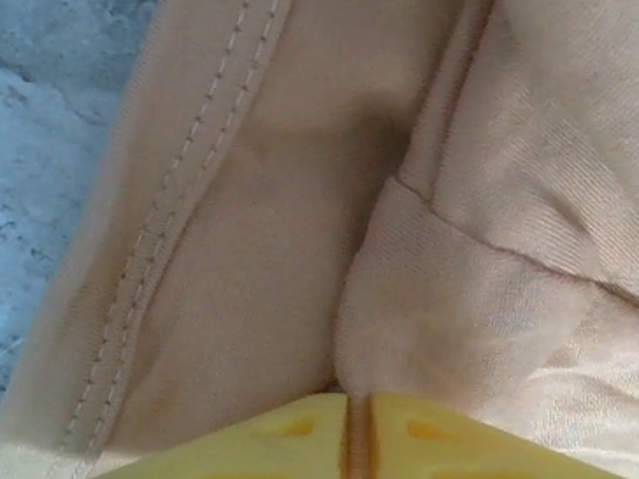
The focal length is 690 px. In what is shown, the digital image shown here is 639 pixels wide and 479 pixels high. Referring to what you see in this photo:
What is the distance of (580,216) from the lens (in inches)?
3.45

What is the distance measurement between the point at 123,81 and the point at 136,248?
0.069 ft

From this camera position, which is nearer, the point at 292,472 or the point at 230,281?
the point at 292,472

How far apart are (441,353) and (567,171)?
0.030 meters

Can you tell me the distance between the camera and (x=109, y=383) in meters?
0.096

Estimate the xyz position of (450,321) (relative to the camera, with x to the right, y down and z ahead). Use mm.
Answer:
(17, 11, 92)

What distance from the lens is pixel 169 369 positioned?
9.7 cm

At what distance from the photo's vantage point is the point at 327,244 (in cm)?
9.3

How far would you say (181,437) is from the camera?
102 millimetres

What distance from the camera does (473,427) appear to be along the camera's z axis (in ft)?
0.264

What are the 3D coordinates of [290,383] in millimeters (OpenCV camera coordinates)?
(-4, 20, 101)

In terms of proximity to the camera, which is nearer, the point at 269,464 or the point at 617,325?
the point at 269,464

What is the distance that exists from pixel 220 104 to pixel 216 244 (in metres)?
0.019

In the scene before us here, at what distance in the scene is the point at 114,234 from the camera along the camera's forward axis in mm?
87

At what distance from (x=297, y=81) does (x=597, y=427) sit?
76mm

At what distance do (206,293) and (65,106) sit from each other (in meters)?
0.030

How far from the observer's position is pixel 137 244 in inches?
3.45

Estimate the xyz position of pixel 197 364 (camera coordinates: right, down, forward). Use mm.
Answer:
(-17, 17, 98)

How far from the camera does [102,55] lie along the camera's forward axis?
7.7 cm

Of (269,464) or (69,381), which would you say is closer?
(269,464)

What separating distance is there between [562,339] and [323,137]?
1.80 inches
